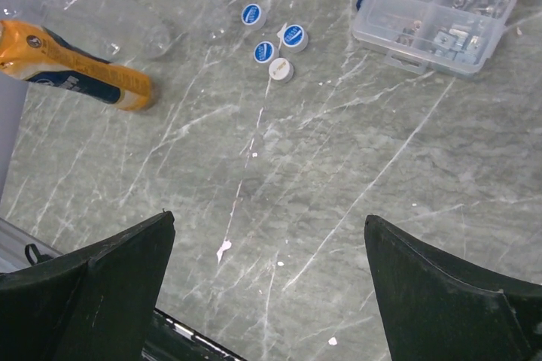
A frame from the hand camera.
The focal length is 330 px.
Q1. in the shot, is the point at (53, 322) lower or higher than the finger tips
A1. lower

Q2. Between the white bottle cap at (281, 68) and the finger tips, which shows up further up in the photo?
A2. the white bottle cap at (281, 68)

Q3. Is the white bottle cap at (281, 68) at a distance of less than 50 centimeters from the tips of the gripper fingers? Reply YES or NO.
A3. YES

